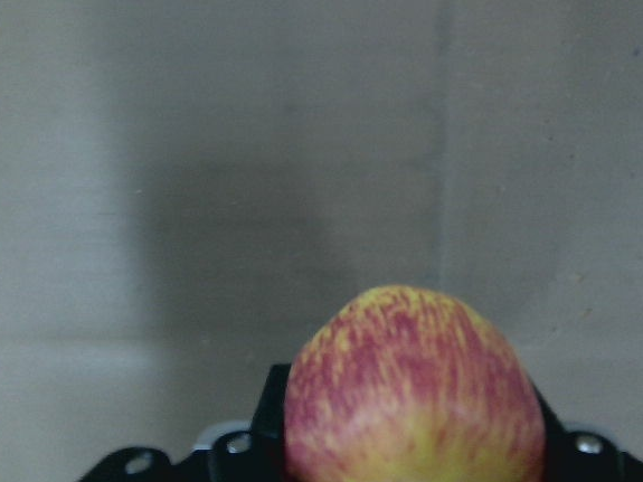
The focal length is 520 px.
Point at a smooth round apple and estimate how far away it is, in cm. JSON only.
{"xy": [410, 397], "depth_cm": 10.6}
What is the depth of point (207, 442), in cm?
10.8
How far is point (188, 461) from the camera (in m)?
0.104
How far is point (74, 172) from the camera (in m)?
0.197
